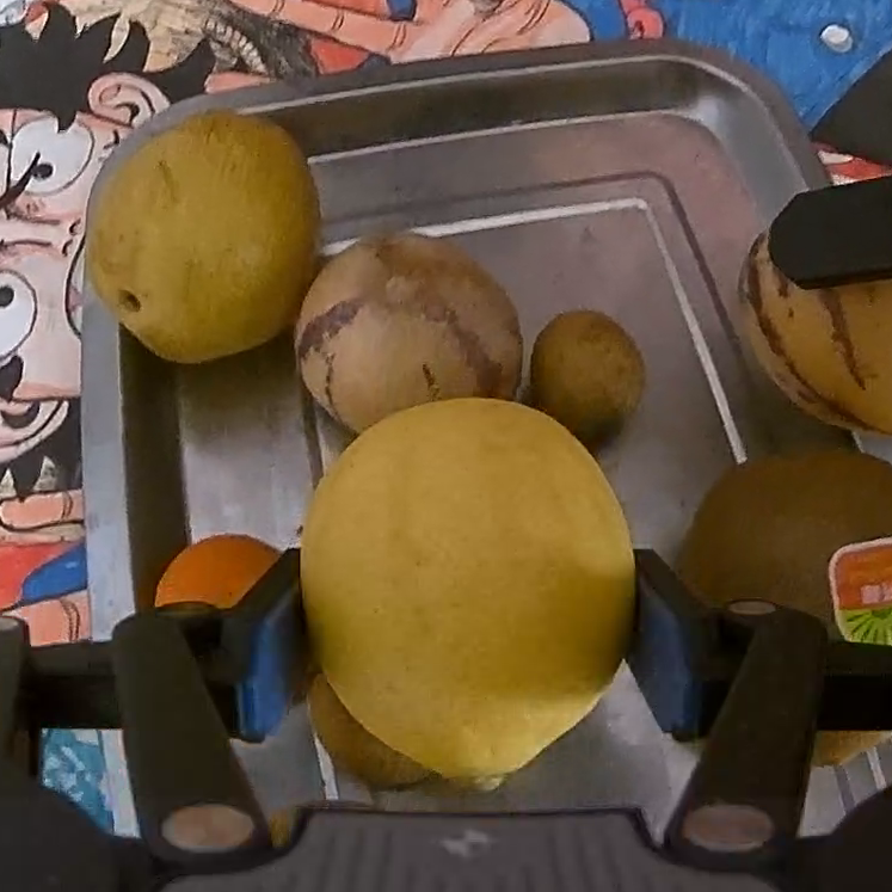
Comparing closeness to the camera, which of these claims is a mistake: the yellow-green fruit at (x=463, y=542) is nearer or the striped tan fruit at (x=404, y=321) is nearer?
The striped tan fruit is nearer.
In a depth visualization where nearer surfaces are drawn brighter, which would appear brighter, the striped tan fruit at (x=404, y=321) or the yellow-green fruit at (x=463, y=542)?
The yellow-green fruit.
